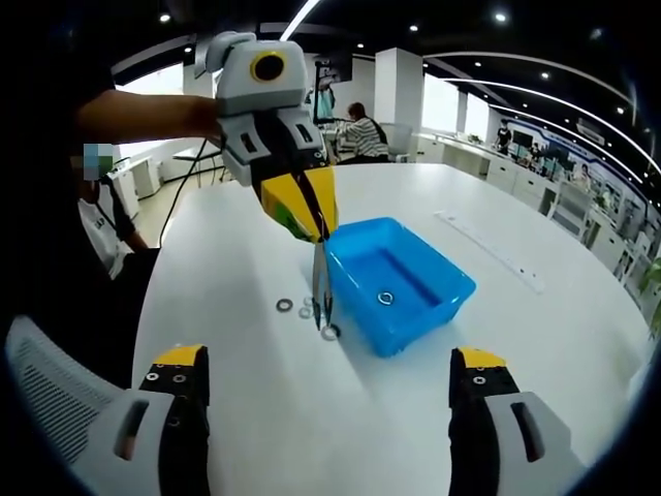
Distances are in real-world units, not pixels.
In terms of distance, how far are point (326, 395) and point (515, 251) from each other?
1.474 ft

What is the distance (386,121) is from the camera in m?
3.50

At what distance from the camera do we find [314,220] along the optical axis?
0.13m

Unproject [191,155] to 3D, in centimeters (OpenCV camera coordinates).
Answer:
(-49.1, -34.2, 59.8)

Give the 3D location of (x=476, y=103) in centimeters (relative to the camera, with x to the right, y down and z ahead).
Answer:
(386.3, -396.4, 381.0)

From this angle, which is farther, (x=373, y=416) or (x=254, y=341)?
(x=254, y=341)

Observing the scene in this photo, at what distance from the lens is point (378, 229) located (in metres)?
0.31

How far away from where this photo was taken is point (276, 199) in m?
0.12

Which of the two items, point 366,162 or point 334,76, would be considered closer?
point 334,76

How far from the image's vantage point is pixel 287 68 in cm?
12.5

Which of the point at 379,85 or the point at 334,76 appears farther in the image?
the point at 379,85

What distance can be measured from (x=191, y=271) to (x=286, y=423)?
0.831 ft

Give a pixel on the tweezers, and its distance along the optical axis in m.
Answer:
(321, 277), 0.148 m

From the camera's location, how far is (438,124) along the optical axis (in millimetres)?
4056

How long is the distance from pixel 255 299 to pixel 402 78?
4.49m

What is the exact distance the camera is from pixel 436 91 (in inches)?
140.06

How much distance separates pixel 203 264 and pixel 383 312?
0.878 ft

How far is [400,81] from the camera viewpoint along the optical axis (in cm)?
296.0
